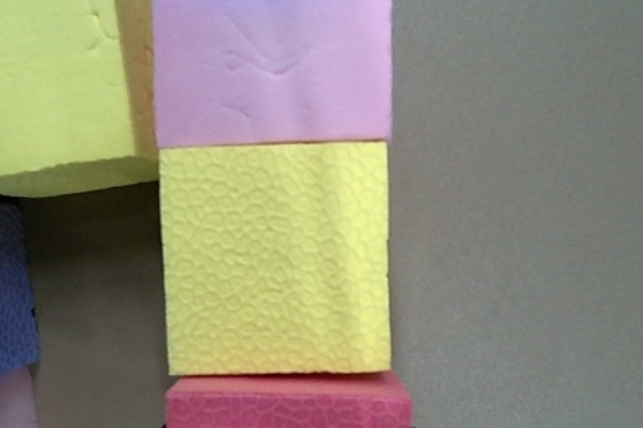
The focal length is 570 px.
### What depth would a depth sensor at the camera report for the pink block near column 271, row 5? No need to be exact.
The pink block near column 271, row 5 is at a depth of 146 mm.

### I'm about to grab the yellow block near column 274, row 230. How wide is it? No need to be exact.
A grasp on the yellow block near column 274, row 230 requires a jaw opening of about 57 mm.

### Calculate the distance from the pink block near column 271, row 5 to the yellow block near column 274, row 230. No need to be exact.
A string stretched from the pink block near column 271, row 5 to the yellow block near column 274, row 230 would measure 58 mm.

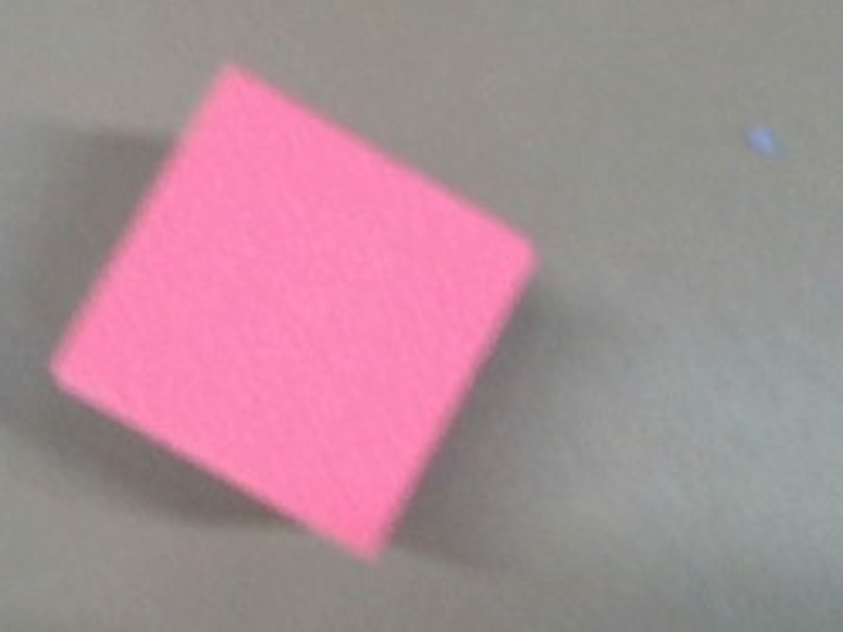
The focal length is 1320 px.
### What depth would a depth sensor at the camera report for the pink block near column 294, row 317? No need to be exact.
The pink block near column 294, row 317 is at a depth of 215 mm.

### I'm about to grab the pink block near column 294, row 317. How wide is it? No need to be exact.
A grasp on the pink block near column 294, row 317 requires a jaw opening of about 61 mm.

